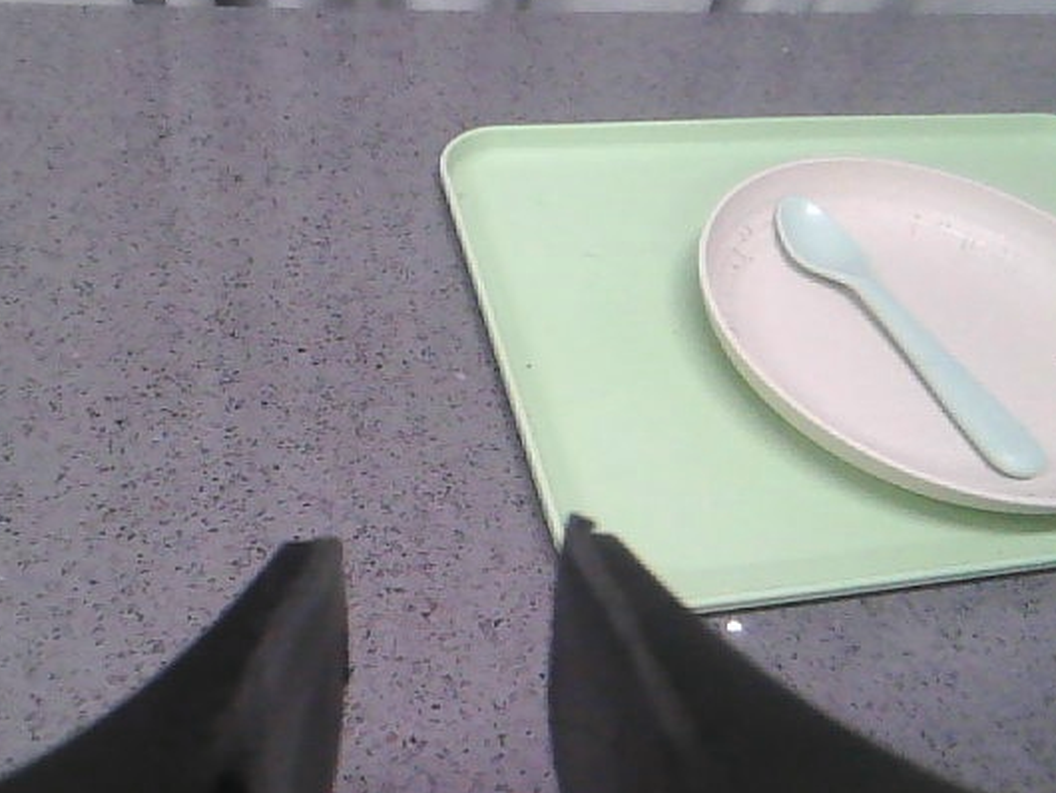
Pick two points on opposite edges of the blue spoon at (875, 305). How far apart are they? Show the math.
Physical size ≈ 15.6 cm
Endpoints: (779, 205), (1037, 473)
Size in the image = √((1037 - 779)² + (473 - 205)²) = 372 px
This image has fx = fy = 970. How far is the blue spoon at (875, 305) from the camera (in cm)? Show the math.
Distance from the camera = focal length × physical size / size in the image = 970 × 15.6 / 372 = 40.7 cm
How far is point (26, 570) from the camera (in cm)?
30.6
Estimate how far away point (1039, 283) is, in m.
0.438
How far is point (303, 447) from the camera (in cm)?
35.0
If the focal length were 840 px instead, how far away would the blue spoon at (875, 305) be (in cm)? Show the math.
Distance from the camera = focal length × physical size / size in the image = 840 × 15.6 / 372 = 35.2 cm
